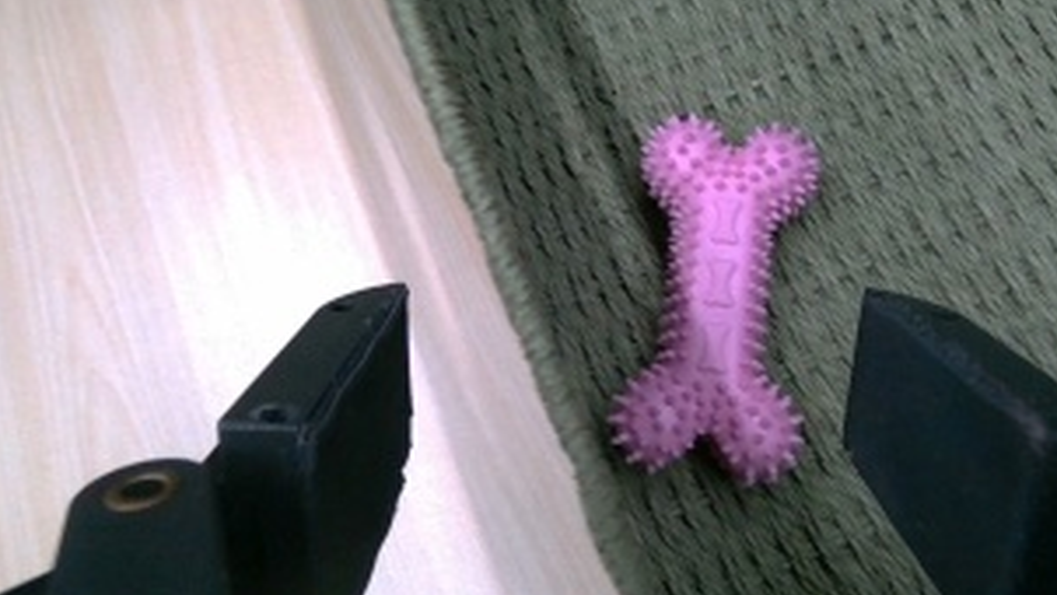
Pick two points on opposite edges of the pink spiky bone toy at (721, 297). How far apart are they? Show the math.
Physical span ≈ 9.5 cm
Edges: (705, 440), (740, 145)
Span in pixels = √((740 − 705)² + (440 − 145)²) = 297 px
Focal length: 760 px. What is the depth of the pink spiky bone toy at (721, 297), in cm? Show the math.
Distance from the camera = focal length × physical span / span in pixels = 760 × 9.5 / 297 = 24.3 cm
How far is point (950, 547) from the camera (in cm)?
8.0
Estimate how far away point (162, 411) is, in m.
0.28
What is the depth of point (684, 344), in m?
0.23
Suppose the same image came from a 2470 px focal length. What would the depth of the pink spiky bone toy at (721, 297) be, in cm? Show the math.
Distance from the camera = focal length × physical span / span in pixels = 2470 × 9.5 / 297 = 79.0 cm
